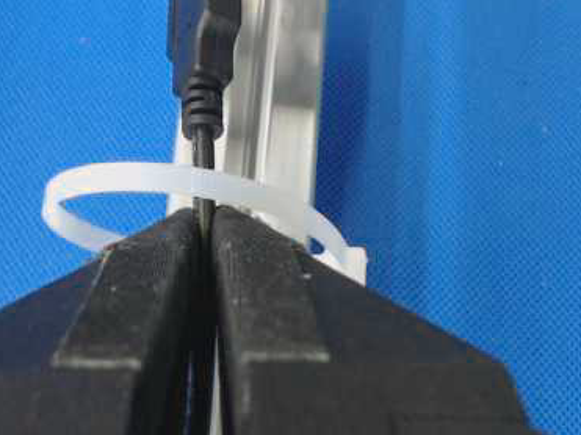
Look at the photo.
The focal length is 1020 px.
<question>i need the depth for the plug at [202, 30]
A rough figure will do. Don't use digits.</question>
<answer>one hundred sixty-three millimetres</answer>
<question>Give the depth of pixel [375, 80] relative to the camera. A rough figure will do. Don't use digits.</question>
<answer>two hundred fifty-three millimetres</answer>
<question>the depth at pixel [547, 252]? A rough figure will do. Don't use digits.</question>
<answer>two hundred forty-two millimetres</answer>
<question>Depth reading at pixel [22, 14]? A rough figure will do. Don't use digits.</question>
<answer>two hundred fifty millimetres</answer>
